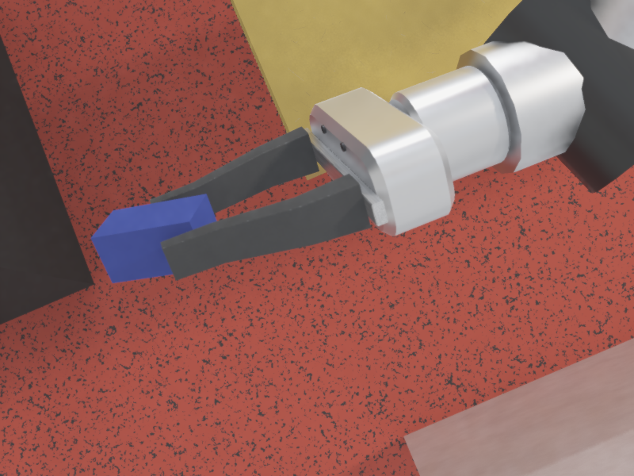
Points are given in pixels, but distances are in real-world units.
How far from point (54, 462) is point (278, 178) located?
106.8 centimetres

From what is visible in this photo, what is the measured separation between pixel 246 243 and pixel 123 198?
1.052 metres

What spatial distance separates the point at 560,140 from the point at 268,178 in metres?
0.164

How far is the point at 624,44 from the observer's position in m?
0.380

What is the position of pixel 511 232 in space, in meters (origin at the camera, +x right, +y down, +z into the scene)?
(0.345, -0.011, 1.313)

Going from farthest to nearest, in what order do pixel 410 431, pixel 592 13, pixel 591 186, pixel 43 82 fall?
1. pixel 43 82
2. pixel 410 431
3. pixel 591 186
4. pixel 592 13

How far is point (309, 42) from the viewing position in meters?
0.567

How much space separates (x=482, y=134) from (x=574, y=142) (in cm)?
5.7

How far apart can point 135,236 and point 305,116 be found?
22.3 cm

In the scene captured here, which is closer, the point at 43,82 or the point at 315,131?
the point at 315,131

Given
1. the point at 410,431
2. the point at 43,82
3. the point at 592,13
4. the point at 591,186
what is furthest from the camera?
the point at 43,82

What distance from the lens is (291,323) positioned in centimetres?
131.5

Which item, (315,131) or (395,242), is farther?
(395,242)

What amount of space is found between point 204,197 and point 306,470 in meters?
0.991

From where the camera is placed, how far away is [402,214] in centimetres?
35.8

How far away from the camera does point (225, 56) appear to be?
54.49 inches

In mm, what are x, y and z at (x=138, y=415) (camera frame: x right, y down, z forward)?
(-316, 313, 1310)

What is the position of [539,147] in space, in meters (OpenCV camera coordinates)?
(0.119, -0.048, 0.397)

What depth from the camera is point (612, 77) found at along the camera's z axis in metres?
0.381

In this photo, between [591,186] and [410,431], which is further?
[410,431]

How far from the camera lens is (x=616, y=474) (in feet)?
2.054

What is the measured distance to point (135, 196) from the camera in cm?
136.0

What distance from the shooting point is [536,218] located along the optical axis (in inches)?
51.70
